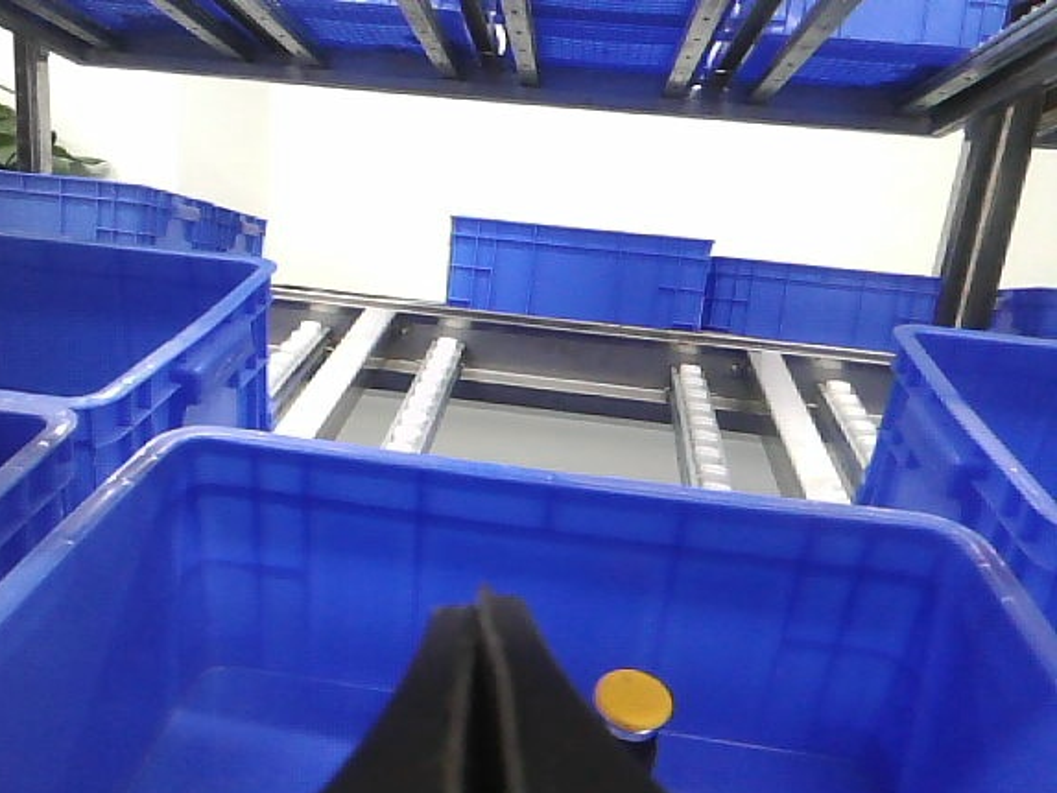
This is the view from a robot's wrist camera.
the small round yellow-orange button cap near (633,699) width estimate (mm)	38
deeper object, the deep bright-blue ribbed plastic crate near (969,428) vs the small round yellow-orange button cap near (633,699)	deep bright-blue ribbed plastic crate
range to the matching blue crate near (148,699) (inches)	18.9
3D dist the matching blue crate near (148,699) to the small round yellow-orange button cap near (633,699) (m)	0.253
